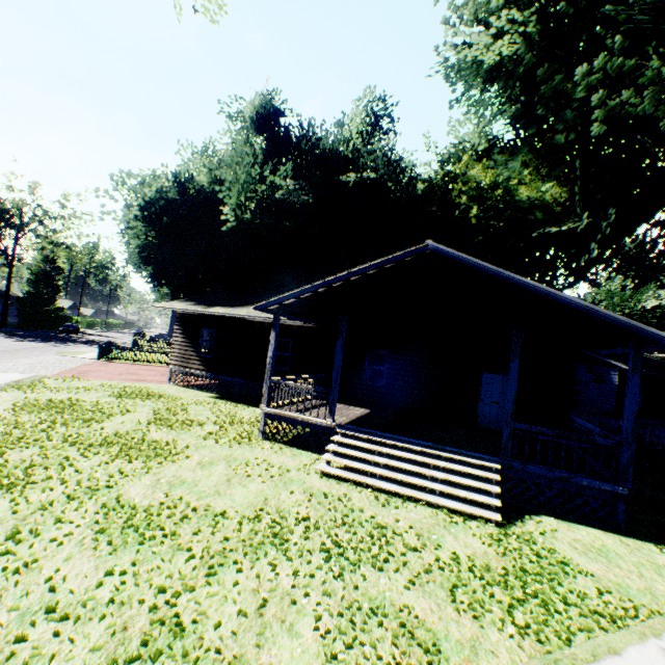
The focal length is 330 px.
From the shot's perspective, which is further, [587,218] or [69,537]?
[587,218]

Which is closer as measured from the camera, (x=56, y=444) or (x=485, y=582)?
(x=485, y=582)

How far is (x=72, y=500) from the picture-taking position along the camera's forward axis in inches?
243

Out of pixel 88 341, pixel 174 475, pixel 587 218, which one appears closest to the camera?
pixel 174 475

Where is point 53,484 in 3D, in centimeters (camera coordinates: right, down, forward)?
(-559, 305, 666)

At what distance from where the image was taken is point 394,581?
201 inches

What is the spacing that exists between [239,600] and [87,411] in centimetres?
1084

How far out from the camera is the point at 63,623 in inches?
146

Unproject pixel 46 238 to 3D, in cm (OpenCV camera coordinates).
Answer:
(-4474, -1470, 5197)

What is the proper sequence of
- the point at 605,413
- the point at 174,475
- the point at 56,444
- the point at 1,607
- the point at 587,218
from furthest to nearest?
the point at 605,413 → the point at 587,218 → the point at 56,444 → the point at 174,475 → the point at 1,607

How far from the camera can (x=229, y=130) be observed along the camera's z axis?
27.4 meters

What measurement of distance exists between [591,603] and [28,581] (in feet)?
26.4

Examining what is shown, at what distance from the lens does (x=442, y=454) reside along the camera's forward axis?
891cm

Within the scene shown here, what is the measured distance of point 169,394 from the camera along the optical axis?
1655 centimetres

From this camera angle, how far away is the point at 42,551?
15.7 ft

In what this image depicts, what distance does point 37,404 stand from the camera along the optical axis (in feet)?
38.7

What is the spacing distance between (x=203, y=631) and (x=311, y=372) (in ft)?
41.6

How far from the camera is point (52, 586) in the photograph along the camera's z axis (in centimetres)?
412

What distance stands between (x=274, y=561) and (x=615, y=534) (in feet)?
25.8

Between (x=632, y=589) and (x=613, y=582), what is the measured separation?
9.6 inches

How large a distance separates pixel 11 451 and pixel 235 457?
5170 millimetres

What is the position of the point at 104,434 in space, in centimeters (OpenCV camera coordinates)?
(-680, 305, 991)

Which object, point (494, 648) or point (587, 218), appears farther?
point (587, 218)
